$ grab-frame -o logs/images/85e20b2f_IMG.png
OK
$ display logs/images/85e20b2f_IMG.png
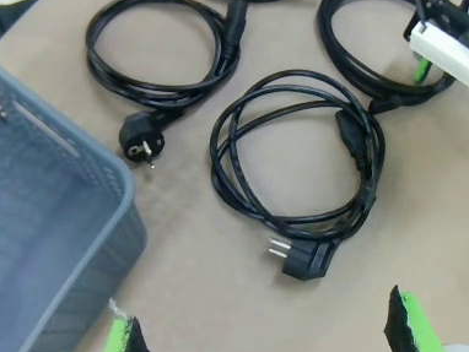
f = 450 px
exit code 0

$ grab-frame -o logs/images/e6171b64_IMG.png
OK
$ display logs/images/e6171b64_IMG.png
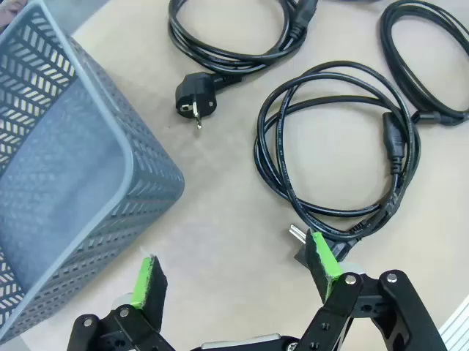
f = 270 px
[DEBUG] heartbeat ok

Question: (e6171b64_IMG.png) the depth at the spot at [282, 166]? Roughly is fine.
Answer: around 23 centimetres

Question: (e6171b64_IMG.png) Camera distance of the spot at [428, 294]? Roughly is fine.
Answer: around 22 centimetres

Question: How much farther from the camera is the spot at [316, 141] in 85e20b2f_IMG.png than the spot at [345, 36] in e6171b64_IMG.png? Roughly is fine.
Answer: 17 centimetres

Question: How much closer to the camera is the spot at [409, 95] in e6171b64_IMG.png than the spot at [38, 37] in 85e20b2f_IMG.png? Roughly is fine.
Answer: 22 centimetres

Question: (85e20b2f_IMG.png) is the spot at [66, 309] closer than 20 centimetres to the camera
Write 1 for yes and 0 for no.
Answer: 0

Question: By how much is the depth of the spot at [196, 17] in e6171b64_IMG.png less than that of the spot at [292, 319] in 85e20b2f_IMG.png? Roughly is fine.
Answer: 9 centimetres

